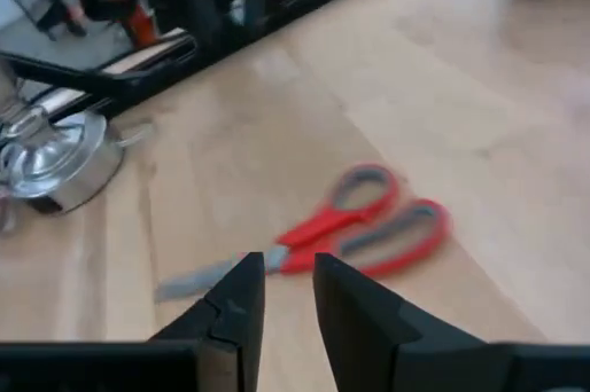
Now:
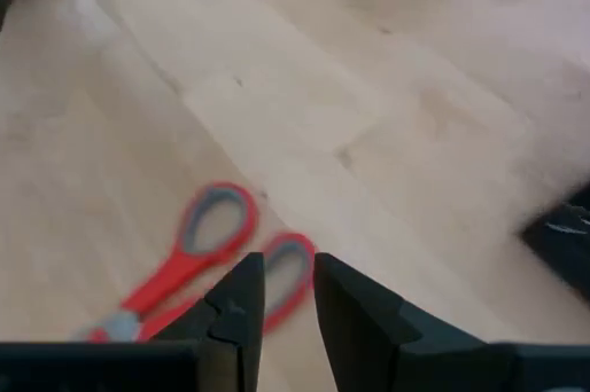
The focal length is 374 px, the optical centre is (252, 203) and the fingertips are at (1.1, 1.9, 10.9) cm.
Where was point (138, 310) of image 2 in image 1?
[290, 245]
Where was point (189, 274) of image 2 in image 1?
[334, 224]
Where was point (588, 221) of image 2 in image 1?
out of view
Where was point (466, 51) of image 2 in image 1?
out of view
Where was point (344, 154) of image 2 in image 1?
[484, 151]
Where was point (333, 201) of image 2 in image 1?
[469, 182]
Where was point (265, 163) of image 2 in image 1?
[409, 154]
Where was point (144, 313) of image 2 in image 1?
[294, 248]
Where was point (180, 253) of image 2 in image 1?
[328, 210]
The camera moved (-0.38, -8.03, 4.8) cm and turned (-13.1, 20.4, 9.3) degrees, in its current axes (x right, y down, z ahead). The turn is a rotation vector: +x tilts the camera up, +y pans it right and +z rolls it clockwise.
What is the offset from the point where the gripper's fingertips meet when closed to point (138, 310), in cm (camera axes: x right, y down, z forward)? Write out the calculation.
Match in image 1: (290, 245)
Lens distortion: small
Corrected for the turn = (290, 245) rotated by (13.1, -20.4, -9.3) degrees = (154, 163)
Shift in y = 163 - 310 = -147 px
Pixels from centre = 163 - 203 = -40 px
Depth = (focal length × move down - pixels from centre × move ahead) / shift = (374 × (-8.03) - (-40) × 4.8) / (-147) = (-3003.22 - (-192)) / (-147) = -2811.22 / (-147) = 19.1 cm
Right of the camera = (x - centre x) × depth / focal length = (138 - 252) × 19.1 / 374 = -5.8 cm
Down from the camera = (y - centre y) × depth / focal length = (310 - 203) × 19.1 / 374 = 5.5 cm
Offset = (right, down, depth) - fingertips = (-5.8, 5.5, 19.1) - (1.1, 1.9, 10.9) = (-6.9, 3.6, 8.2) cm
Between the fingers? no
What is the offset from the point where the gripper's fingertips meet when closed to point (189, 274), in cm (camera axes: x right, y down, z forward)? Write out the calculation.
Match in image 1: (334, 224)
Lens distortion: small
Corrected for the turn = (334, 224) rotated by (13.1, -20.4, -9.3) degrees = (195, 135)
Shift in y = 135 - 274 = -139 px
Pixels from centre = 135 - 203 = -68 px
Depth = (focal length × move down - pixels from centre × move ahead) / shift = (374 × (-8.03) - (-68) × 4.8) / (-139) = (-3003.22 - (-326.4)) / (-139) = -2676.82 / (-139) = 19.3 cm
Right of the camera = (x - centre x) × depth / focal length = (189 - 252) × 19.3 / 374 = -3.3 cm
Down from the camera = (y - centre y) × depth / focal length = (274 - 203) × 19.3 / 374 = 3.7 cm
Offset = (right, down, depth) - fingertips = (-3.3, 3.7, 19.3) - (1.1, 1.9, 10.9) = (-4.4, 1.8, 8.4) cm
Between the fingers? no
